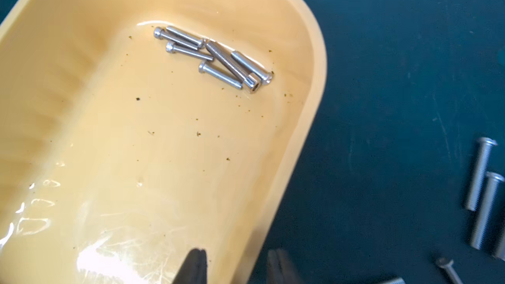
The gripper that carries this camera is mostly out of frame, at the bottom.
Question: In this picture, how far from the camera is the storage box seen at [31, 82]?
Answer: Somewhere near 16 cm.

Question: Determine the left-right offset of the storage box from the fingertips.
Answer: About 12 cm to the left, I think.

